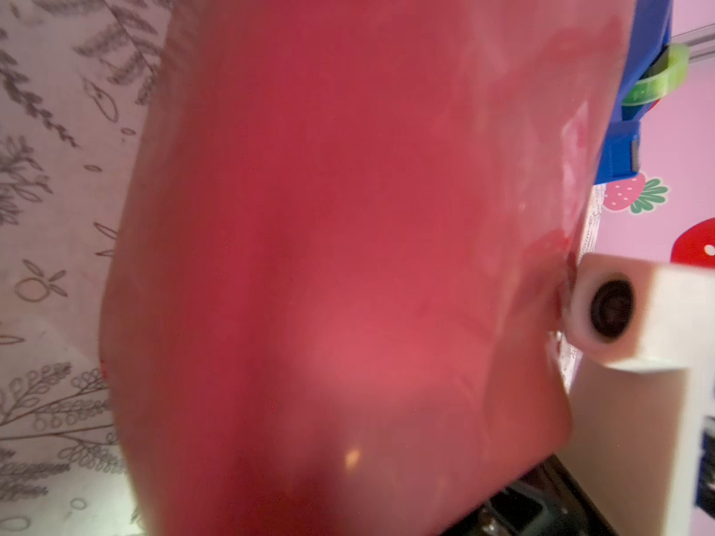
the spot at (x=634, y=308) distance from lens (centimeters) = 9.7
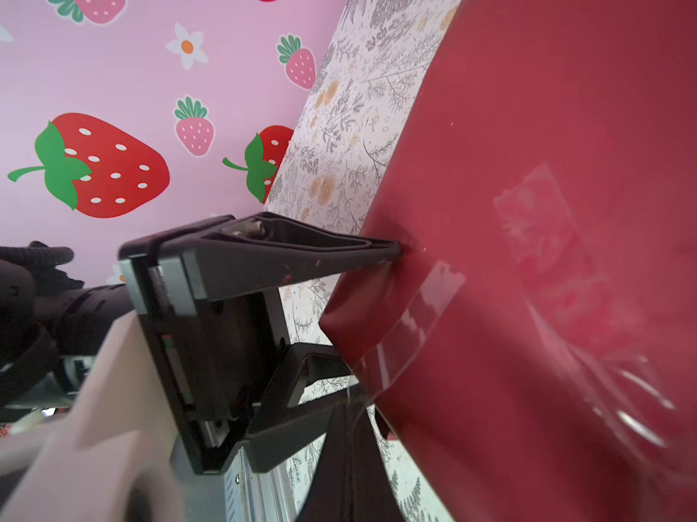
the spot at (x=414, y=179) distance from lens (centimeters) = 13.2
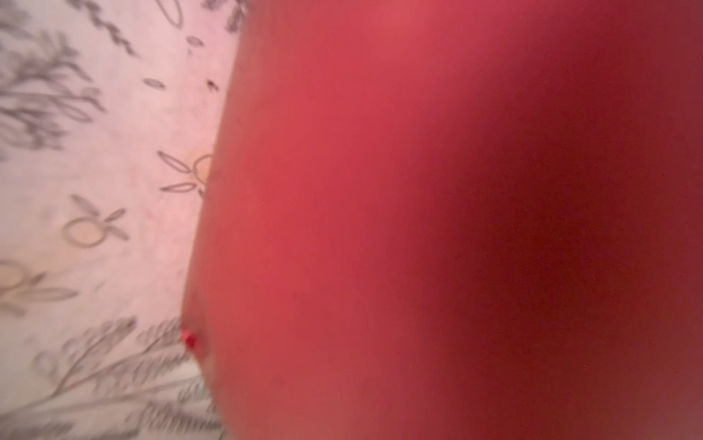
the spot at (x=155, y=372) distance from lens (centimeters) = 6.2
